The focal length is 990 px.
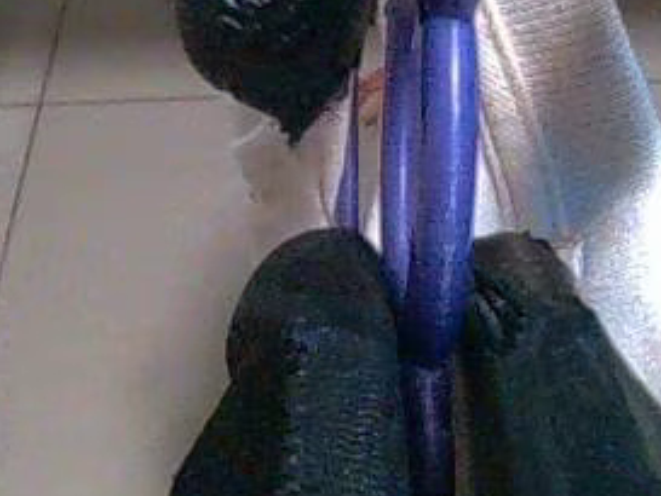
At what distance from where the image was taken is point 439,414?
0.082 meters

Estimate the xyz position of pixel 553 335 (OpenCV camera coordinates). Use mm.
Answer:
(17, 6, 74)

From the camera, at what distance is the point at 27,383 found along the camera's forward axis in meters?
0.938

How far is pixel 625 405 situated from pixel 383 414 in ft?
0.055

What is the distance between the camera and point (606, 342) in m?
0.075

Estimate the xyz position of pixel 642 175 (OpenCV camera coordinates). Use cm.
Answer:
(4.0, -0.9, 12.5)

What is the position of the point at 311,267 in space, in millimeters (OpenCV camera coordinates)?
(-2, 1, 79)

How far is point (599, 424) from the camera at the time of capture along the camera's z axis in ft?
0.219

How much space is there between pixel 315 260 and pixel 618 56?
6.5 cm

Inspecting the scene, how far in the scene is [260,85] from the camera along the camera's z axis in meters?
0.075

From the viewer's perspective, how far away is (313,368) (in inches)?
2.71

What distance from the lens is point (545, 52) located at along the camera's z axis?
12.6 centimetres

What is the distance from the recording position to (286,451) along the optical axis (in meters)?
0.064

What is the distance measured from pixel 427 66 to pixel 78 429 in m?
0.888

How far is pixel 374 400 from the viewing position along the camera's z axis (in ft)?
0.223
